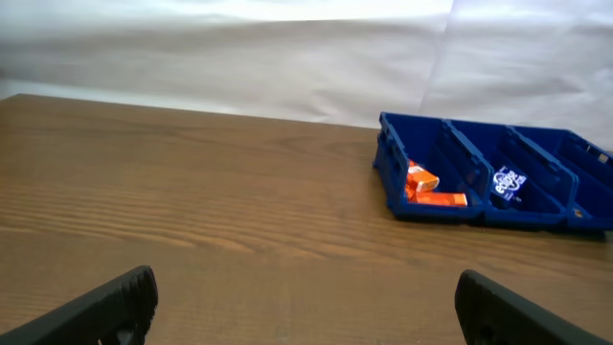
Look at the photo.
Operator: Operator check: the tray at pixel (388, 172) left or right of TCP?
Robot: Right
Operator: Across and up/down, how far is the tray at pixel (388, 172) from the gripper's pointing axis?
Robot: 9.8 cm right and 11.0 cm down
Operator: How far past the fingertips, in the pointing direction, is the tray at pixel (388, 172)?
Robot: Approximately 30.5 cm
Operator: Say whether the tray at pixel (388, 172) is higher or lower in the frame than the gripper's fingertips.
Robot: Higher
